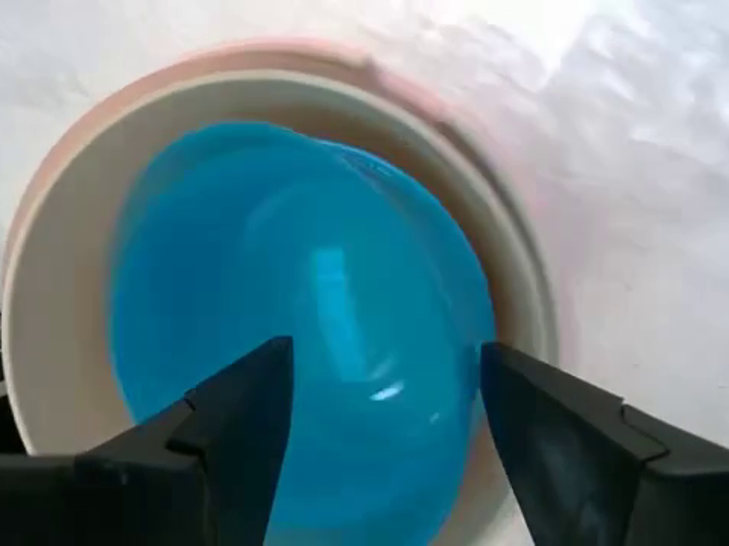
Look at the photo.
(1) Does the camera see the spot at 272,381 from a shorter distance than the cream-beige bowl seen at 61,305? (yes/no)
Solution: yes
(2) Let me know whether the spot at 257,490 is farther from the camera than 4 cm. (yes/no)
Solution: yes
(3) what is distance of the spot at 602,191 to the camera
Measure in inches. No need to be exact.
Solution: 8 in
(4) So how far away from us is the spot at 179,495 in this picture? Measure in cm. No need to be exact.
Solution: 5 cm
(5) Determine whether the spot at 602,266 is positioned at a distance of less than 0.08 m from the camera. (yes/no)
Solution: no
